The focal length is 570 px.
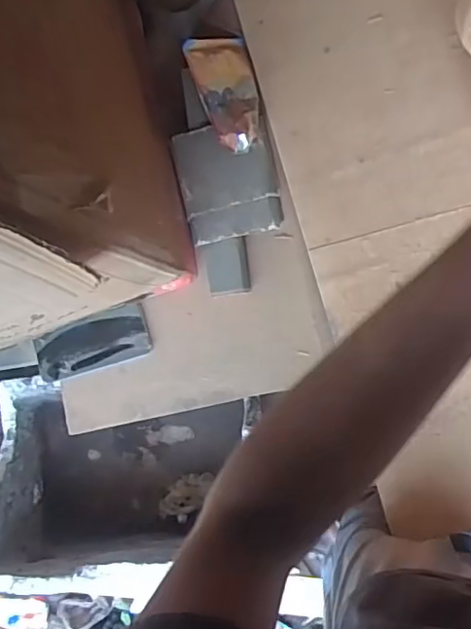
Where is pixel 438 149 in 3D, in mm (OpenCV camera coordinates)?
(264, -213, 761)

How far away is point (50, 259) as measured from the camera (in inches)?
17.40

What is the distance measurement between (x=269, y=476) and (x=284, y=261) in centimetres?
54.1

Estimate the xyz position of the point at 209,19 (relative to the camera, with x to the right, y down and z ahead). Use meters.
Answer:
(-0.034, -0.397, 0.815)

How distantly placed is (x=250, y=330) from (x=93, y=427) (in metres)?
0.265

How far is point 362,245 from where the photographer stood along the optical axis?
0.764 meters

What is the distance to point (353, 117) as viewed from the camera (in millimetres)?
785

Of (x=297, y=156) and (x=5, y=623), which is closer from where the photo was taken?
(x=297, y=156)

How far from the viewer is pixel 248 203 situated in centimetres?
79.8

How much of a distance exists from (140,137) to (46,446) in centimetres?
98.4

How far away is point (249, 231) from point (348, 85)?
233 millimetres

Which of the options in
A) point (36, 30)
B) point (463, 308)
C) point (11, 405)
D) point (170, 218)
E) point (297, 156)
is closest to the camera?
point (463, 308)

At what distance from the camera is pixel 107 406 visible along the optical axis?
2.684 feet

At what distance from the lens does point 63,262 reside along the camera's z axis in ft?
1.488

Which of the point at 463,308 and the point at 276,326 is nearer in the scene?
the point at 463,308

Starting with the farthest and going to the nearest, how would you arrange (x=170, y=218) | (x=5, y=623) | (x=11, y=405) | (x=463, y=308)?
(x=5, y=623), (x=11, y=405), (x=170, y=218), (x=463, y=308)

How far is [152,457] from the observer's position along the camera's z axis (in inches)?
54.14

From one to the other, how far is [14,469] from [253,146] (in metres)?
0.855

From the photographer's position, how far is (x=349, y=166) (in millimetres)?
780

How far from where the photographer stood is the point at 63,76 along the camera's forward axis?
0.471 m

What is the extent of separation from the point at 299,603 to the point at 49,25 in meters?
1.321

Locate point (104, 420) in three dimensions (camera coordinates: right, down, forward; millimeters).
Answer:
(-187, 152, 814)
